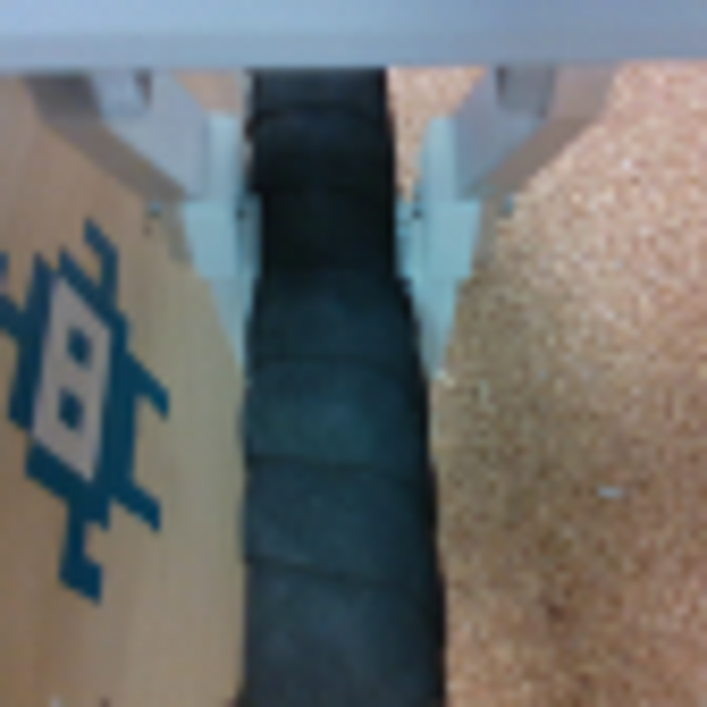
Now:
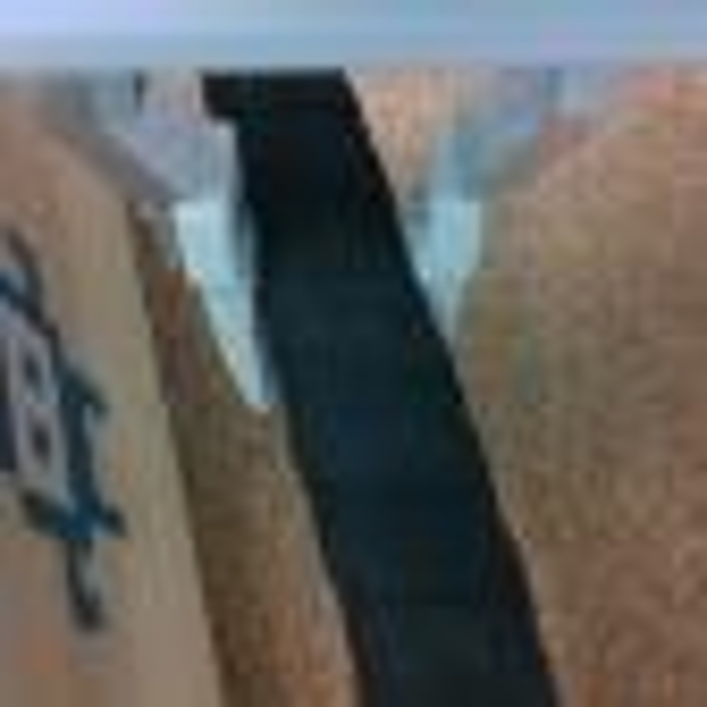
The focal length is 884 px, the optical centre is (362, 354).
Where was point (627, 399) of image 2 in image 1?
out of view
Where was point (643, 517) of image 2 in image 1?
out of view
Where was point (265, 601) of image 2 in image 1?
out of view
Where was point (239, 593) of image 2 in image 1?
out of view
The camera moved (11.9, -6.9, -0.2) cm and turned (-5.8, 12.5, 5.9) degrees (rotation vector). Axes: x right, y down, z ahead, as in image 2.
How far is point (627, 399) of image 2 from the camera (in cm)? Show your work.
Same point in image 1: out of view, so can't triangulate
Estimated depth ≈ 28.7 cm
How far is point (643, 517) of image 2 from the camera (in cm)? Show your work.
Same point in image 1: out of view, so can't triangulate
Estimated depth ≈ 27.2 cm
